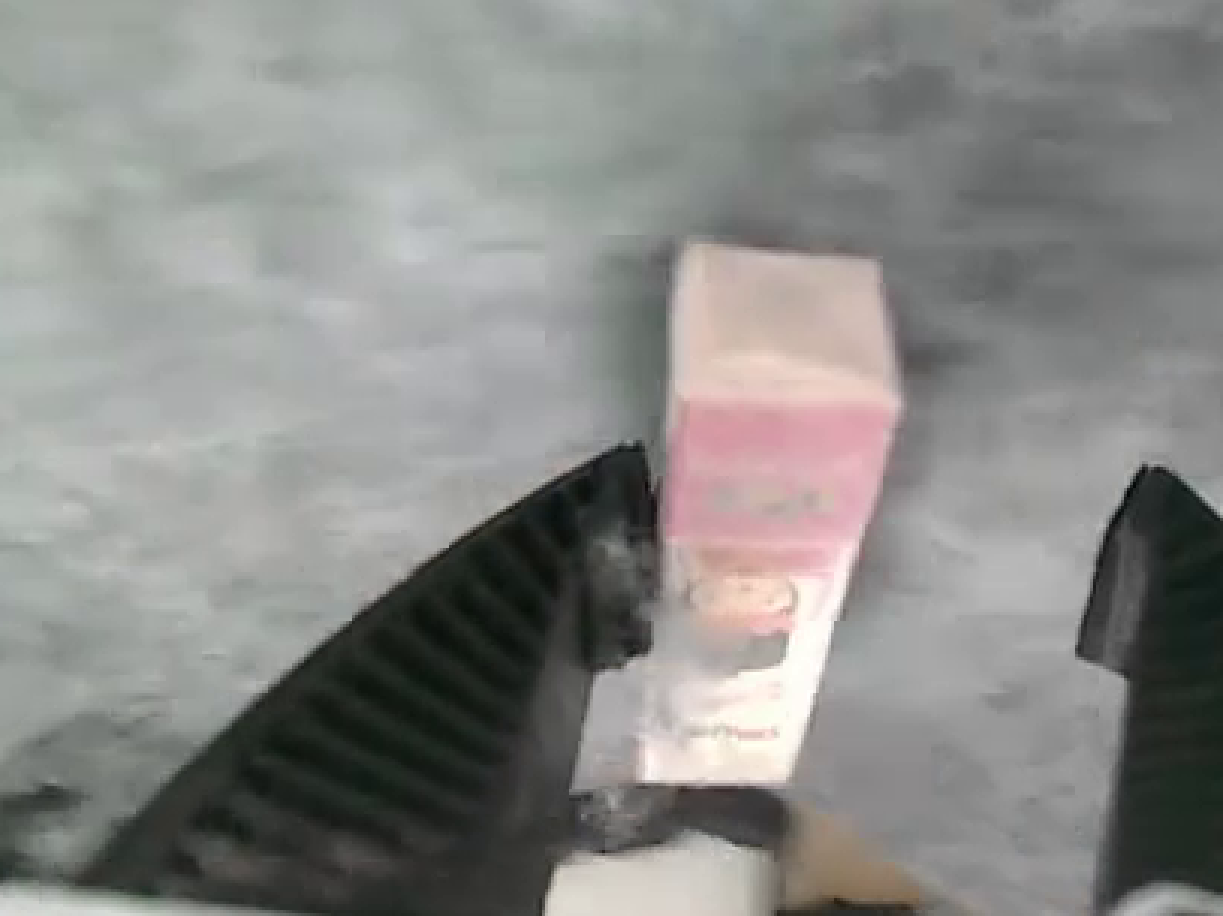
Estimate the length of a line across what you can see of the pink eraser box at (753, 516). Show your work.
Actual span ≈ 1.6 cm
Opposite edges: (661, 510), (866, 525)
Span in the image = √((866 - 661)² + (525 - 510)²) = 206 px
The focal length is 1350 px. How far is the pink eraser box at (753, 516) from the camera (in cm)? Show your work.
Depth = focal length × actual span / span in the image = 1350 × 1.6 / 206 = 10.5 cm
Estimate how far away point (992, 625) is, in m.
0.143
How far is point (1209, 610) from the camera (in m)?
0.105
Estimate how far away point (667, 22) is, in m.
0.093
